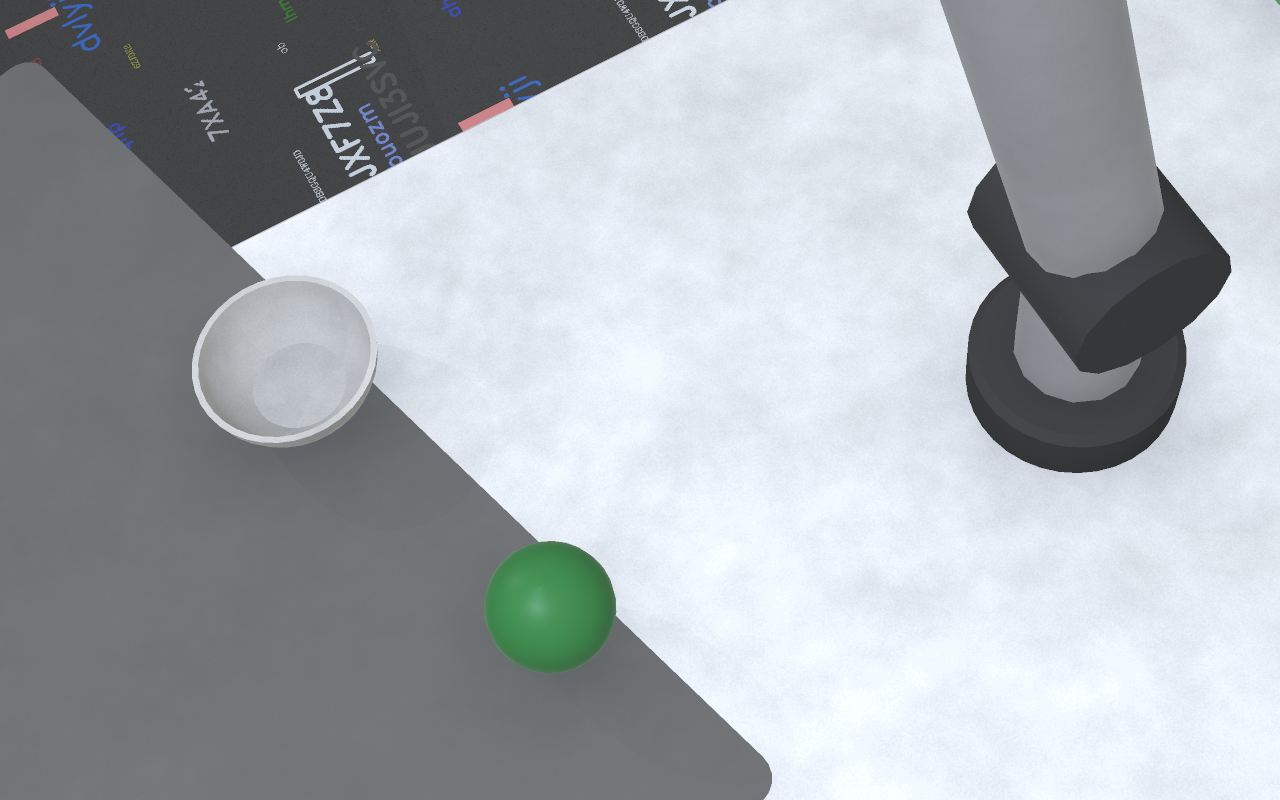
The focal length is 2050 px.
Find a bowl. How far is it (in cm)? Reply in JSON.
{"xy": [285, 361], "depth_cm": 97.7}
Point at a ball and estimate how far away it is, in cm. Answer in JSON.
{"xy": [550, 607], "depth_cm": 85.4}
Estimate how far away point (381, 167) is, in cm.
215.6
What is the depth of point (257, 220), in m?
2.143
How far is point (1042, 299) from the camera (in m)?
0.808
